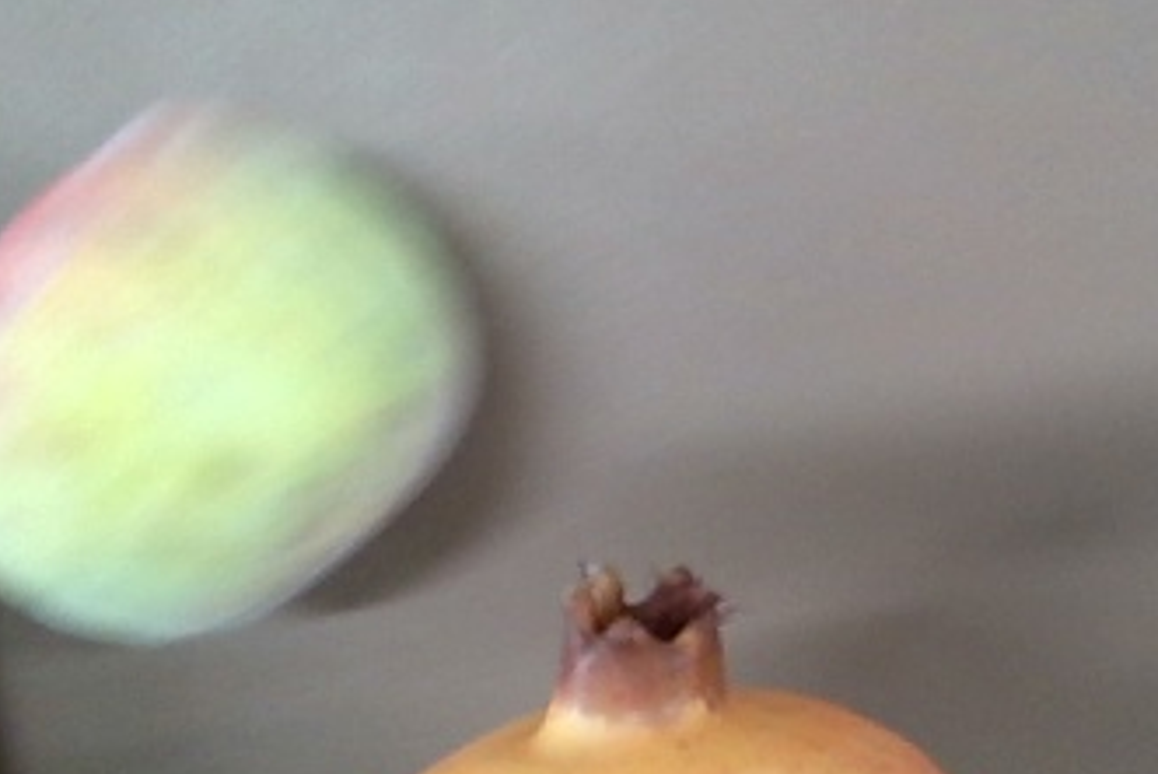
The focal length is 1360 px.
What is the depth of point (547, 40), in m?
0.236
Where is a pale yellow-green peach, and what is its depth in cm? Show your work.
Pixel: (201, 369)
Edge pixels: (16, 218), (350, 552)
Span in the image = √((350 − 16)² + (552 − 218)²) = 472 px
True span ≈ 6.3 cm
Distance from the camera = focal length × true span ÷ span in the image = 1360 × 6.3 ÷ 472 = 18.2 cm
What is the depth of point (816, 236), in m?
0.242
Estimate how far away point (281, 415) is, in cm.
18.1
